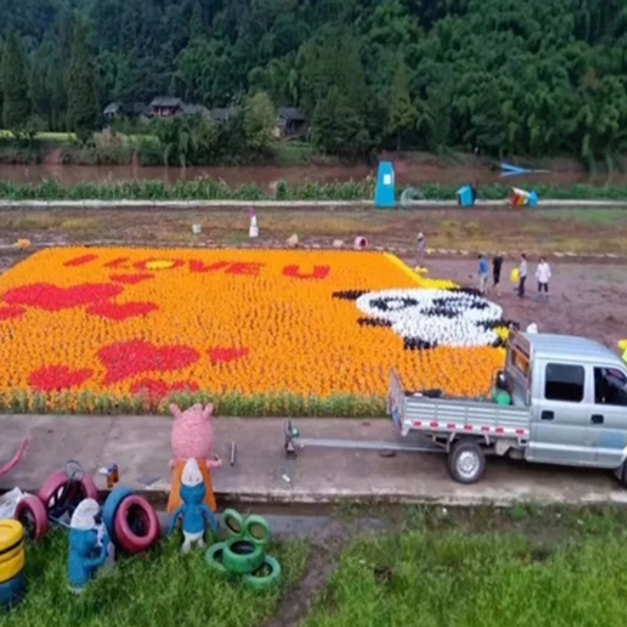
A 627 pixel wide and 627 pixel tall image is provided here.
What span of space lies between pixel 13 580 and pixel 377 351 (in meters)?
8.97

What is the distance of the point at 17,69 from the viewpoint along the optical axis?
63.9 meters

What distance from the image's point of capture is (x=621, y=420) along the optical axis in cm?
939

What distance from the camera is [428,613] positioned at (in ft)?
21.9

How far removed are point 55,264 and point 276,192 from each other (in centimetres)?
2532

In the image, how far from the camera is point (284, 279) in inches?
805

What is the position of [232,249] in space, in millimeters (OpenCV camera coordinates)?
(-2617, -2061, 25061)

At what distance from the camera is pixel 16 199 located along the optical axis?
41.2 metres

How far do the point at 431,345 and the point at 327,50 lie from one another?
226ft

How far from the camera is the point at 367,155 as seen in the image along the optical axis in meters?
68.1

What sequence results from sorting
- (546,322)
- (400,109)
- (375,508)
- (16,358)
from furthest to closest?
(400,109)
(546,322)
(16,358)
(375,508)

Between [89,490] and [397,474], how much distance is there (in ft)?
12.2

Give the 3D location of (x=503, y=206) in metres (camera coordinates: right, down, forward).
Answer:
(10.39, -5.86, 43.47)

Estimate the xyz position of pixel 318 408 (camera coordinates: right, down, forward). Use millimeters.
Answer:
(70, 1392, 11423)

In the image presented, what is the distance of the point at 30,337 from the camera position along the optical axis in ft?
48.2

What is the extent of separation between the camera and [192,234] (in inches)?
1171

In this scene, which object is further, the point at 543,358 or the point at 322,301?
the point at 322,301

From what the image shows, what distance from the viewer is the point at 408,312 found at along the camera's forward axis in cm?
1736

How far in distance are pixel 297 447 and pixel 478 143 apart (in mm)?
66440

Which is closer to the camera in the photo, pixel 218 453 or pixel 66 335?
pixel 218 453

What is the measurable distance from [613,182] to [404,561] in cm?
6399

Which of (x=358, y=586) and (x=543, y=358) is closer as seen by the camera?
(x=358, y=586)

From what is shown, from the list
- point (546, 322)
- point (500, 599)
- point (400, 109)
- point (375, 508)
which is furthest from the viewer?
point (400, 109)
